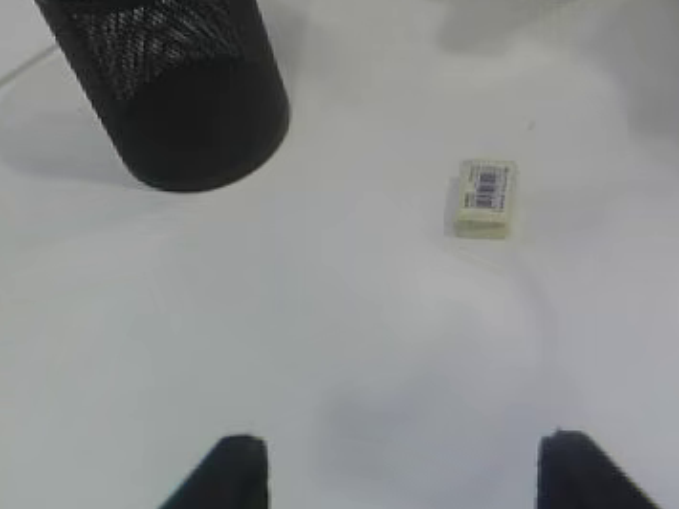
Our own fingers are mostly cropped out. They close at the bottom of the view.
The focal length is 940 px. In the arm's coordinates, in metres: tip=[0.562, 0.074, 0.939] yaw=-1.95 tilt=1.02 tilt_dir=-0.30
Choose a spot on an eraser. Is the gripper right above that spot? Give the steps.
Eraser: pixel (482, 198)
Spot straight below the gripper: below the picture
Gap right in the picture: about 0.013 m
Gap up in the picture: about 0.192 m
Picture right, in the arm's axes = (cos(yaw), sin(yaw)) = (cos(-1.95), sin(-1.95)) = (-0.370, -0.929)
Picture up, in the arm's axes = (-sin(yaw), cos(yaw)) = (0.929, -0.370)
Move = gap right * picture right + gap up * picture up = 0.013 * (-0.370, -0.929) + 0.192 * (0.929, -0.370) = (0.174, -0.083) m
Goal = tip + move = (0.562, 0.074) + (0.174, -0.083) = (0.736, -0.009) m
Distance to move = sqrt(0.174^2 + (-0.083)^2) = 0.193 m
Lined up (within 0.02 m)? 0.193 >= 0.02, so no
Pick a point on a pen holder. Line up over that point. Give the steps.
Pen holder: pixel (152, 25)
Spot straight below the gripper: below the picture
Gap right in the picture: about -0.102 m
Gap up in the picture: about 0.224 m
Picture right, in the arm's axes = (cos(yaw), sin(yaw)) = (cos(-1.95), sin(-1.95)) = (-0.370, -0.929)
Picture up, in the arm's axes = (-sin(yaw), cos(yaw)) = (0.929, -0.370)
Move = gap right * picture right + gap up * picture up = -0.102 * (-0.370, -0.929) + 0.224 * (0.929, -0.370) = (0.246, 0.012) m
Goal = tip + move = (0.562, 0.074) + (0.246, 0.012) = (0.808, 0.086) m
Distance to move = sqrt(0.246^2 + 0.012^2) = 0.246 m
Lined up before moving (within 0.02 m)? 0.246 >= 0.02, so no
